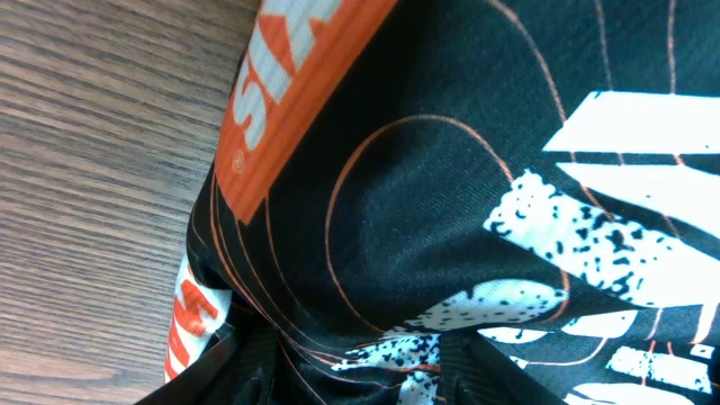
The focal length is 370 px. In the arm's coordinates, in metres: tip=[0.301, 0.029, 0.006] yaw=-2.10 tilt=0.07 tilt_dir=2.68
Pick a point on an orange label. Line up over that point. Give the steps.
Orange label: at (286, 78)
Where the gripper would land: (357, 332)
Gap right in the image ≈ -0.011 m
Gap up in the image ≈ 0.065 m
Image right, in the arm's axes = (cos(yaw), sin(yaw)) = (cos(-2.10), sin(-2.10)) = (-0.505, -0.863)
Image up, in the arm's axes = (-sin(yaw), cos(yaw)) = (0.863, -0.505)
Move = gap right × image right + gap up × image up = -0.011 × (-0.505, -0.863) + 0.065 × (0.863, -0.505) = (0.062, -0.023) m
Target = tip + move = (0.301, 0.029) + (0.062, -0.023) = (0.363, 0.006) m
Length of the move = √(0.062² + (-0.023)²) = 0.066 m
Already lined up (within 0.02 m)? 0.066 ≥ 0.02, so no
